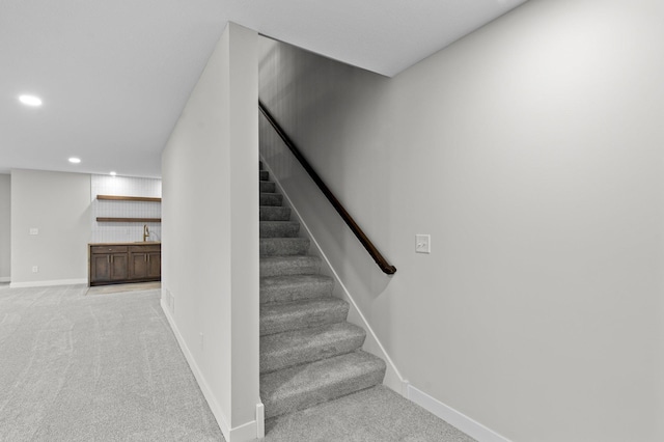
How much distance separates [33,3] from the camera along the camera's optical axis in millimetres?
1606

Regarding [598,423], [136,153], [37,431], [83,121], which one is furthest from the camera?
[136,153]

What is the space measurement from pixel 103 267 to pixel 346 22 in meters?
6.72

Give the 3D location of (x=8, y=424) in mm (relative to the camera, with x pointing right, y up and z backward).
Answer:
(-1842, -1162, -1918)

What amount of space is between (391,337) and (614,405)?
49.6 inches

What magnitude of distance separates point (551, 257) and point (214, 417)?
2008 millimetres

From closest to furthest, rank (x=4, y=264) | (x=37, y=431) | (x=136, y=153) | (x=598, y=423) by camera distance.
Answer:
(x=598, y=423)
(x=37, y=431)
(x=136, y=153)
(x=4, y=264)

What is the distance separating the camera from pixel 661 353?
119cm

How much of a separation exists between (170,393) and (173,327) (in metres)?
1.39

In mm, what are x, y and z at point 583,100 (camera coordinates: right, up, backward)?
(1047, 503, -1400)

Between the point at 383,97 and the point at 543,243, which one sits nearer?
the point at 543,243

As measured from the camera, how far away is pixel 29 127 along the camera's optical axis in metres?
3.56

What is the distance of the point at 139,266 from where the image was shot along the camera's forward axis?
264 inches

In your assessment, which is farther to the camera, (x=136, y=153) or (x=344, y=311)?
(x=136, y=153)

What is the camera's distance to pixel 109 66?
2264 mm

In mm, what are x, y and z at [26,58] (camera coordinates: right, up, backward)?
(-1934, 1028, -2131)

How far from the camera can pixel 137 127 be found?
356 centimetres

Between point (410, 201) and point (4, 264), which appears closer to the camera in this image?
point (410, 201)

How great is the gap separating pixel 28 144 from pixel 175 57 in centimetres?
363

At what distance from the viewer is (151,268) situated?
683cm

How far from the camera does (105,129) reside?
3639mm

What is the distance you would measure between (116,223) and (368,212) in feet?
21.8

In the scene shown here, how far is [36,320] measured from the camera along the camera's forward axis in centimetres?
404
